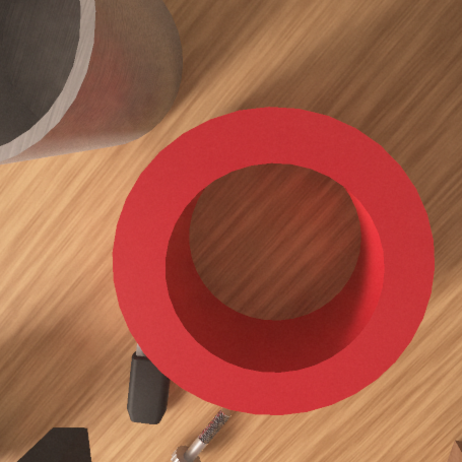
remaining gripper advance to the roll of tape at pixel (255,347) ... 8.7 cm
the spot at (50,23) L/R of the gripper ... Left
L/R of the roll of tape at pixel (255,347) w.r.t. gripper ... Left
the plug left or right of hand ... Left
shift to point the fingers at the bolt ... Left: 5.3 cm, down: 8.2 cm
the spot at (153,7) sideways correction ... Left: 4.7 cm
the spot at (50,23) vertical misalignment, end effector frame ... Up: 10.7 cm
